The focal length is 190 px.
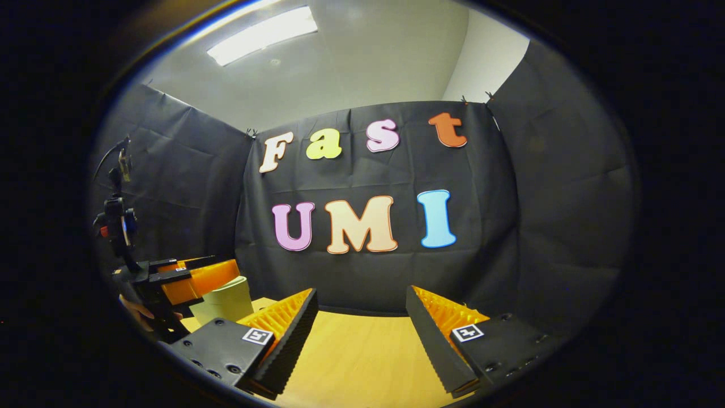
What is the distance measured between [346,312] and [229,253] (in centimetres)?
97.3

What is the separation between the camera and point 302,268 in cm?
99.6

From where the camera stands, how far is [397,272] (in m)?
0.844

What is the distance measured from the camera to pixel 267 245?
109.1 cm

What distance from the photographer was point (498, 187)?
760 millimetres

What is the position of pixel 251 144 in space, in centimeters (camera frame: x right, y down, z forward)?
(-98.3, -81.5, 137.1)

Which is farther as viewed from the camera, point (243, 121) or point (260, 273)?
point (243, 121)

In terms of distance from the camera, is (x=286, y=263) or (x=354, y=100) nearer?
(x=286, y=263)

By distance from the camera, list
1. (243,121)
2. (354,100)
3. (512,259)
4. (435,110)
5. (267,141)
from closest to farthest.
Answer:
(512,259)
(435,110)
(267,141)
(243,121)
(354,100)

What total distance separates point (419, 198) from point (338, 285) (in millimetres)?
652

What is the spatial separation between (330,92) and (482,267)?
9.369 ft

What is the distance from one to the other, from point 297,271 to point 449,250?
823 millimetres

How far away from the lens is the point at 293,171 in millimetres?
1128

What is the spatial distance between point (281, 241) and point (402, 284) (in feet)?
2.430

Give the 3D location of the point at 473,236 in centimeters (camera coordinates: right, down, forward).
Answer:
(54.7, 7.6, 76.3)

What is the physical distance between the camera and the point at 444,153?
87.9cm

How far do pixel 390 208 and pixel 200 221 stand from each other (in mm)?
1228

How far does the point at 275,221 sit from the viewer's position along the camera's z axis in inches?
42.92

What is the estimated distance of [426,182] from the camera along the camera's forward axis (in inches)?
34.56

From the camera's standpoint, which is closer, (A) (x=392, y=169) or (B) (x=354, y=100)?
(A) (x=392, y=169)

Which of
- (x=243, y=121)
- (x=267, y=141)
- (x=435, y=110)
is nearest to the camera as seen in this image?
(x=435, y=110)

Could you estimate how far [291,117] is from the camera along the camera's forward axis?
2.301 metres

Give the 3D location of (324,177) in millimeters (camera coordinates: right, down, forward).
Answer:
(-196, -297, 1050)
